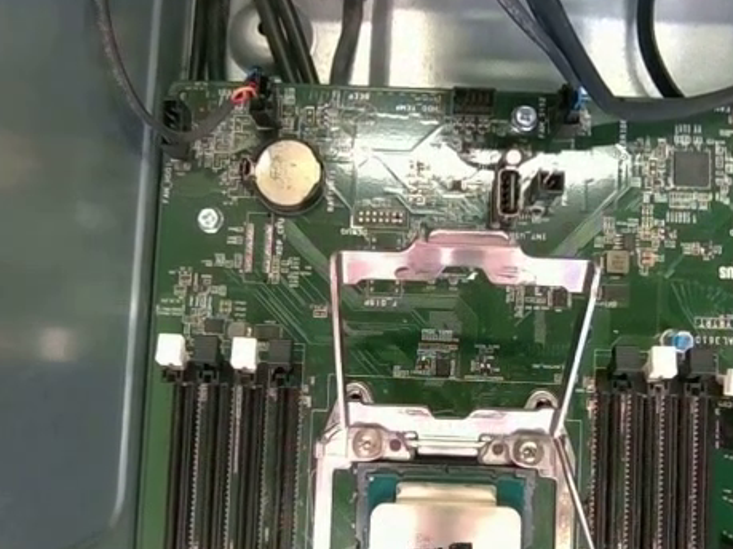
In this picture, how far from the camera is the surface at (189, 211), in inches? 7.8
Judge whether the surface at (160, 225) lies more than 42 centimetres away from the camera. Nope.
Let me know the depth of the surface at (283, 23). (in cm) 21.6
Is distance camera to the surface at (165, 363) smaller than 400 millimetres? Yep.
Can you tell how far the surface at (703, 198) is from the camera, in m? 0.189
